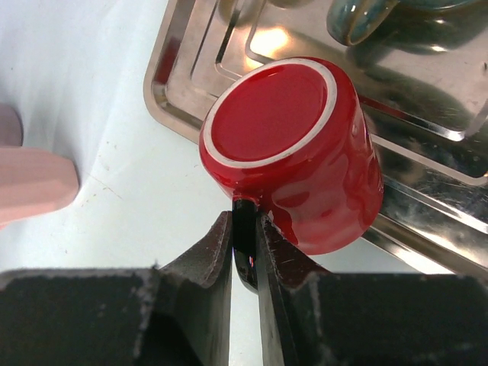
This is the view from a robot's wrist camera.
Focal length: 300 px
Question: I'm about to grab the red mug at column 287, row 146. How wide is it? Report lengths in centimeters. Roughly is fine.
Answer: 8

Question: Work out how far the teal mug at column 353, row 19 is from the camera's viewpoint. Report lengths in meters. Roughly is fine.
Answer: 0.16

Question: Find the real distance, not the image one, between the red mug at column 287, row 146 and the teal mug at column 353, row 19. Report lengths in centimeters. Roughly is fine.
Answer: 9

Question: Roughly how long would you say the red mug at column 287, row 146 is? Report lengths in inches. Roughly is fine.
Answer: 4

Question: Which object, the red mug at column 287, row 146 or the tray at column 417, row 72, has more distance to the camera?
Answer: tray

